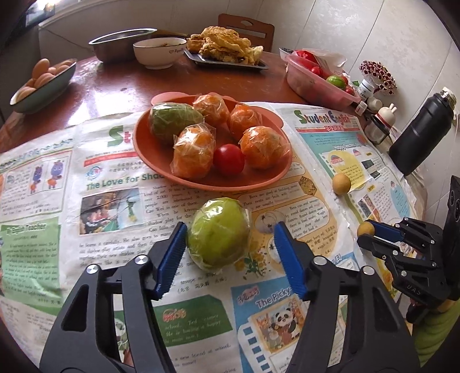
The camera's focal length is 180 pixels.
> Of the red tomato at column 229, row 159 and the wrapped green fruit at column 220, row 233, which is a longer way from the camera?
the red tomato
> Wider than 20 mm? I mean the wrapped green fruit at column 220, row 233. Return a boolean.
true
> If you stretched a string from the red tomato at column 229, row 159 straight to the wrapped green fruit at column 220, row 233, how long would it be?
7.2 cm
